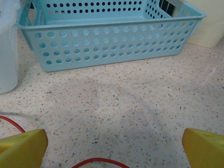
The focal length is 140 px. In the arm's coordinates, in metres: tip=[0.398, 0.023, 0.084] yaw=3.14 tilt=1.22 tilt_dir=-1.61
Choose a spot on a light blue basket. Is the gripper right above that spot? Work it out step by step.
Light blue basket: at (112, 45)
Going straight down, the gripper lands at: (108, 164)
Gap right in the picture ≈ 0.001 m
Gap up in the picture ≈ 0.154 m
Picture right, in the arm's axes = (cos(yaw), sin(yaw)) = (cos(3.14), sin(3.14)) = (-1.000, 0.002)
Picture up, in the arm's axes = (-sin(yaw), cos(yaw)) = (-0.002, -1.000)
Move = gap right * picture right + gap up * picture up = 0.001 * (-1.000, 0.002) + 0.154 * (-0.002, -1.000) = (-0.001, -0.154) m
Goal = tip + move = (0.398, 0.023) + (-0.001, -0.154) = (0.397, -0.131) m
Length of the move = sqrt((-0.001)^2 + (-0.154)^2) = 0.154 m
Lined up (within 0.02 m)? 0.154 >= 0.02, so no
